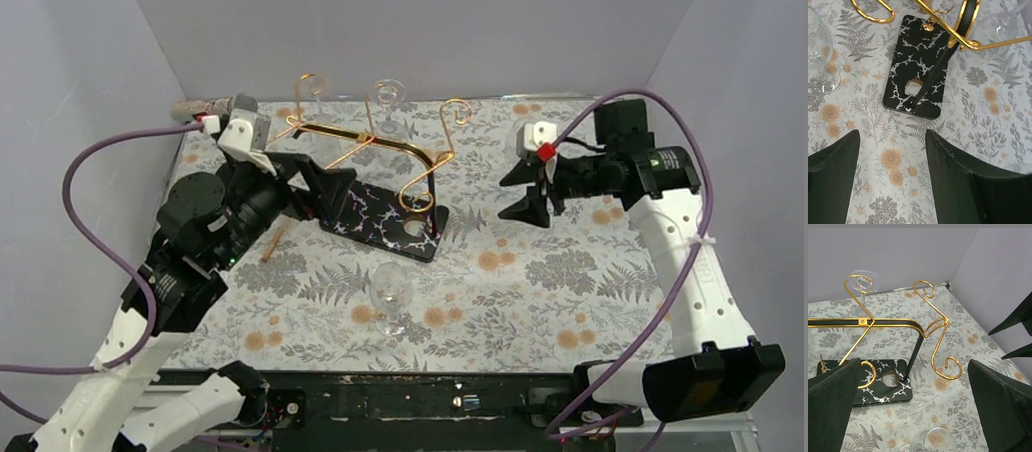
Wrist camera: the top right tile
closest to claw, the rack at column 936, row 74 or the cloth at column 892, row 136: the rack
